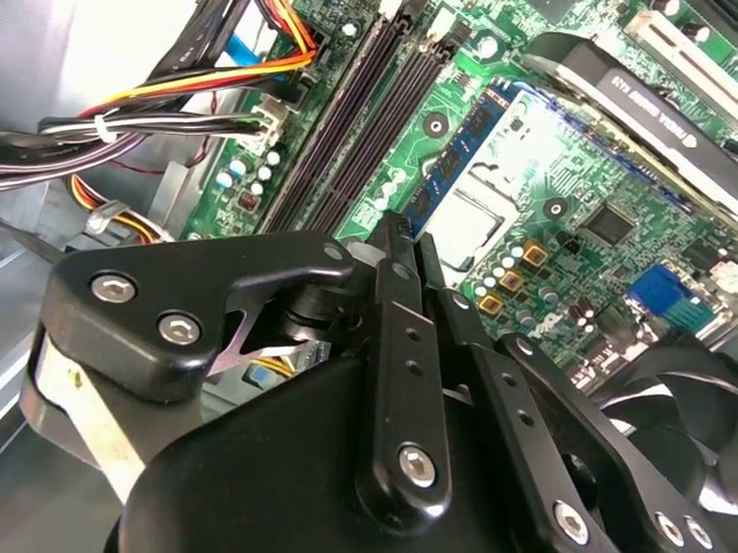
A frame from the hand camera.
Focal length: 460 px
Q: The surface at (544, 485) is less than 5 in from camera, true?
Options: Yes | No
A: Yes
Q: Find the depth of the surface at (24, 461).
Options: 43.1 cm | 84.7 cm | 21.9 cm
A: 21.9 cm
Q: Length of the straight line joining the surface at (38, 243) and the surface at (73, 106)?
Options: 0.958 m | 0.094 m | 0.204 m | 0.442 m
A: 0.094 m
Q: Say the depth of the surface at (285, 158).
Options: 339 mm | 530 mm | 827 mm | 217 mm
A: 217 mm
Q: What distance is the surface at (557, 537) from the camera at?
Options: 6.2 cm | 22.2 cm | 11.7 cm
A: 6.2 cm
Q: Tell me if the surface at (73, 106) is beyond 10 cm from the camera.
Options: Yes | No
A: Yes
